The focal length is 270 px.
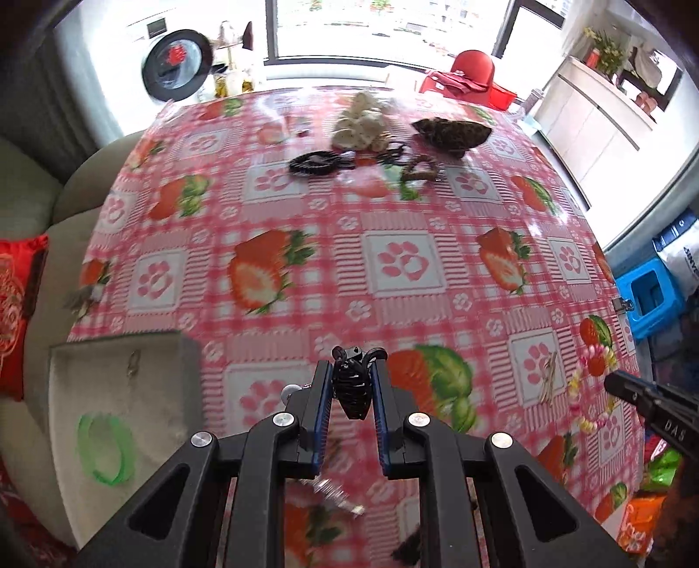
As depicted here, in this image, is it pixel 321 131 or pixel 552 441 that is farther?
pixel 321 131

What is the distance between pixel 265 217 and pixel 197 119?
0.330 metres

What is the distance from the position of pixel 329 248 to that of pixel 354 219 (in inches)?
1.77

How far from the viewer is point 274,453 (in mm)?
63

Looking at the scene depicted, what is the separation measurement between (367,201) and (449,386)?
206 millimetres

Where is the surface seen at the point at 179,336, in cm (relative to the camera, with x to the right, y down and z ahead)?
(-13.4, 3.0, 17.6)

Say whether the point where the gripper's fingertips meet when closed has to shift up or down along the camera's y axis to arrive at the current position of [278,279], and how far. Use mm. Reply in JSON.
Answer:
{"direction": "up", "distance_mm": 51}

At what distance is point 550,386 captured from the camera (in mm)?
209

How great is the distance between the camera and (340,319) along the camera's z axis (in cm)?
22.5

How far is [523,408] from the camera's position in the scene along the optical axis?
0.201 metres

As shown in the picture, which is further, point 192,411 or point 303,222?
point 303,222

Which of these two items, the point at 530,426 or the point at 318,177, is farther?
the point at 318,177

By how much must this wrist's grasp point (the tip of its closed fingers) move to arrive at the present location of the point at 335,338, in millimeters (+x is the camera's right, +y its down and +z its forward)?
(-13, -2, 87)

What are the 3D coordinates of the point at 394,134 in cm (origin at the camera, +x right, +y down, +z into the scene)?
(6.4, -24.7, 35.1)

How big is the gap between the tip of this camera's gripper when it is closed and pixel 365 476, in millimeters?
112

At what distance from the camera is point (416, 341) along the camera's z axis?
222mm

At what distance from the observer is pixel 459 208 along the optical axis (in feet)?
0.963

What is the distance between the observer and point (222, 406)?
7.33 inches

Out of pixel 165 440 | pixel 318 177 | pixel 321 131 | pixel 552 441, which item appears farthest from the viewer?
pixel 321 131

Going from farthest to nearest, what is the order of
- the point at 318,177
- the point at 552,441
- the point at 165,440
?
1. the point at 318,177
2. the point at 552,441
3. the point at 165,440

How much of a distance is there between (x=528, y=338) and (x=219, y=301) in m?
0.302

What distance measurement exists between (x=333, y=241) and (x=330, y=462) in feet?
0.646

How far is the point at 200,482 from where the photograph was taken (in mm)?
49

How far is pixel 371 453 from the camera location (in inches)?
7.16

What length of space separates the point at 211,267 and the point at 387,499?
0.851 feet

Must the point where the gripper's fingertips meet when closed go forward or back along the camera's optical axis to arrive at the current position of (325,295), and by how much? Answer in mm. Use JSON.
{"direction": "forward", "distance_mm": 102}

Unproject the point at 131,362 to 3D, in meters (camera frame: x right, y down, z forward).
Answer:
(-0.205, 0.060, 0.182)
